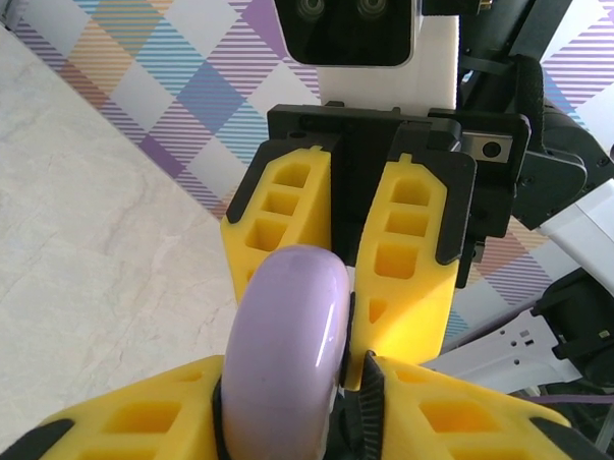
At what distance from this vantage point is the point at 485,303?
78.3 cm

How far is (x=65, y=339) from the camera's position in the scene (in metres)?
0.392

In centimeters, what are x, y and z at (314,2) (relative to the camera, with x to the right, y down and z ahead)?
(0.2, -6.7, 11.6)

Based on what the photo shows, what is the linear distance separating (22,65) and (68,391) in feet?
1.552

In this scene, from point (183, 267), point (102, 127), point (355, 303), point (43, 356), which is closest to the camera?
point (355, 303)

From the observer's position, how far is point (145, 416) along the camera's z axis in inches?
2.55

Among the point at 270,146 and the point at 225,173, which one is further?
the point at 225,173

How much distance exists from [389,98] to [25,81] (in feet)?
1.989

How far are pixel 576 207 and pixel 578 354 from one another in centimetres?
19.1

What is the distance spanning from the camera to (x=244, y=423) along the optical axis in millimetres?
67

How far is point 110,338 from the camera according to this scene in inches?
16.79

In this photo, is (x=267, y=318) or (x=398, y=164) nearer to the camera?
(x=267, y=318)

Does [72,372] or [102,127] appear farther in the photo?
[102,127]

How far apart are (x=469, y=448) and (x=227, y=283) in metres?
0.579

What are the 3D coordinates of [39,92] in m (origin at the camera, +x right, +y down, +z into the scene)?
(-0.383, -0.197, 0.554)

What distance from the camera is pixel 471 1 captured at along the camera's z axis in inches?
4.44

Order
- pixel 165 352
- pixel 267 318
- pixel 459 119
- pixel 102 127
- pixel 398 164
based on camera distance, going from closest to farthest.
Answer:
pixel 267 318 < pixel 398 164 < pixel 459 119 < pixel 165 352 < pixel 102 127

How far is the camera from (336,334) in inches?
2.91

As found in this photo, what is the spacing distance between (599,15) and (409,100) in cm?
55.9

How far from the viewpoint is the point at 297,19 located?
0.121 m

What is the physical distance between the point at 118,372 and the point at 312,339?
41.7 centimetres

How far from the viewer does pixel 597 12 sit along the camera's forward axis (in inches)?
20.58

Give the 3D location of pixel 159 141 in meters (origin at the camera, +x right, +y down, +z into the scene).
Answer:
(-0.268, -0.160, 0.715)
